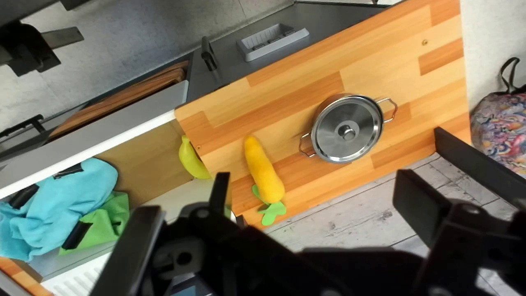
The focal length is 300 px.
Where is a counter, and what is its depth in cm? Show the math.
Position in the image: (378, 61)
Edges: (206, 169), (463, 59)
Size in pixels = sqrt((463 - 206)**2 + (169 - 59)**2) = 280 px
True size ~ 39.1 cm
Depth = focal length * true size / size in pixels = 300 * 39.1 / 280 = 41.9 cm
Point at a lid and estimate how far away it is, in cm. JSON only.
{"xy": [347, 132], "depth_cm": 39.9}
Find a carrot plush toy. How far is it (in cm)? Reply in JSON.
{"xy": [263, 175], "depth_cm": 41.3}
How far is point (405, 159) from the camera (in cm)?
47.7
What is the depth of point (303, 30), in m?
0.476
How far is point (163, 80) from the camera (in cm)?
64.0
